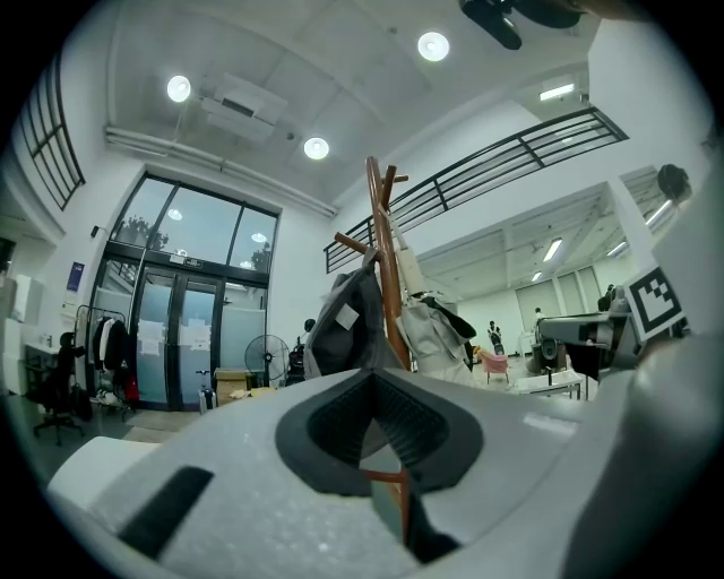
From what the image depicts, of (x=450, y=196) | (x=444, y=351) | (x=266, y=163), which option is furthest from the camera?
(x=266, y=163)

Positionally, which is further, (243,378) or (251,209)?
(251,209)

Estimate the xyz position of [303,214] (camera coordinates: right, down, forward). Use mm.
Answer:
(-1602, -1908, 4075)

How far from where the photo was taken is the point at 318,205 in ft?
13.65

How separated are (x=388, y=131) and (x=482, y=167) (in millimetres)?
2216

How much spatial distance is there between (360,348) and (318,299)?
12.078 feet

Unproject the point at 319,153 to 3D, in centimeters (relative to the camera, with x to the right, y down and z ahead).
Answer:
(-96.6, -282.8, 296.8)

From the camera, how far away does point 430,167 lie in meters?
2.63

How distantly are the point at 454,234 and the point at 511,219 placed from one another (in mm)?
787

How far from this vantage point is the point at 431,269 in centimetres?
346.6

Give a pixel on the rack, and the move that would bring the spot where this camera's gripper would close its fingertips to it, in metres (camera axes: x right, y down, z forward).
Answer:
(388,260), offset (0.031, -0.100, 0.179)

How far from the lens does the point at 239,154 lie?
275.9 centimetres

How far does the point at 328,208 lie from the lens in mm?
4288

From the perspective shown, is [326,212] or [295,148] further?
[326,212]

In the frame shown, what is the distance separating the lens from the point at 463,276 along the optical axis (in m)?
3.86

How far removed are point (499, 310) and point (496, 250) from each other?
2.96m

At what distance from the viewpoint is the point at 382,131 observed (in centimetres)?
290.8

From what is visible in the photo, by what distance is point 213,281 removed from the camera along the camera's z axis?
8.837 ft
